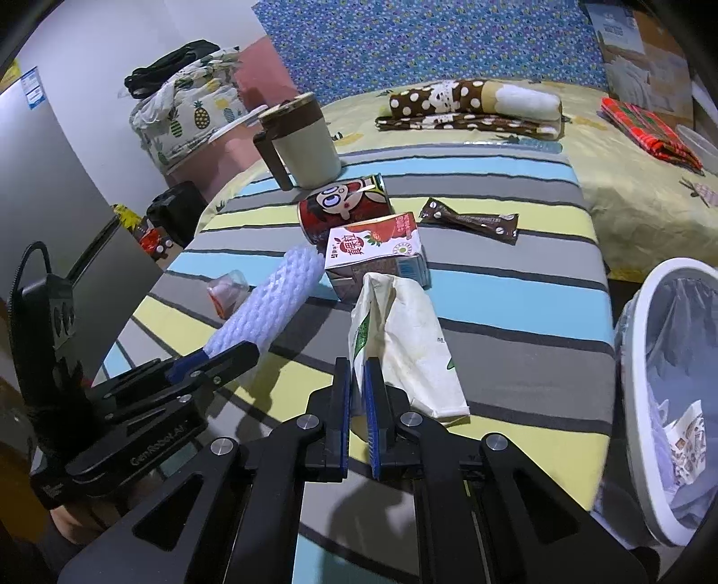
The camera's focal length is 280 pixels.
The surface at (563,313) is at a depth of 14.5 centimetres.
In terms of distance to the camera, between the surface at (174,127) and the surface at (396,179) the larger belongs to the surface at (174,127).
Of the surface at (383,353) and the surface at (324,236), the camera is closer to the surface at (383,353).
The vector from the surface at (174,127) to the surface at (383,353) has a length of 125.3 centimetres.
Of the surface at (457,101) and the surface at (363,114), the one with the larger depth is the surface at (363,114).
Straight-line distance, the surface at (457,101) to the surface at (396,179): 44.3 centimetres.
